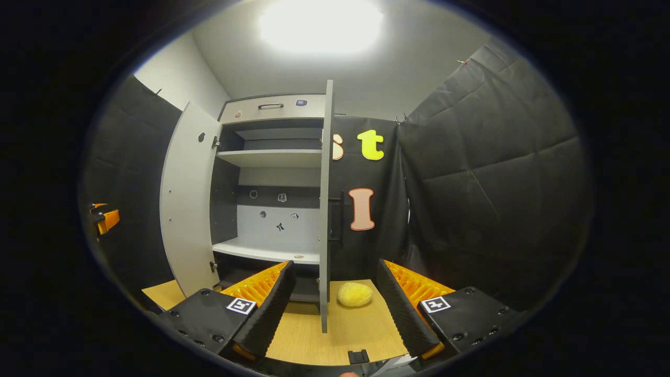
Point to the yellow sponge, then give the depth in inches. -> (354,294), 22.5 in
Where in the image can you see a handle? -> (270,106)
